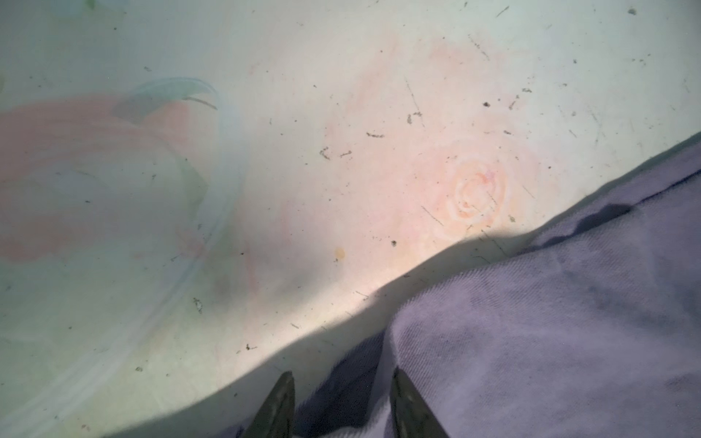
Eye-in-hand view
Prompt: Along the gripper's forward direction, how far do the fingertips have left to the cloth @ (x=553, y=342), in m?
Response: Approx. 0.042 m.

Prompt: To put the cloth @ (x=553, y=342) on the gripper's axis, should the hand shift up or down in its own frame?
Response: Down.

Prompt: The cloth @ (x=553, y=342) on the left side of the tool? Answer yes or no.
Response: No.

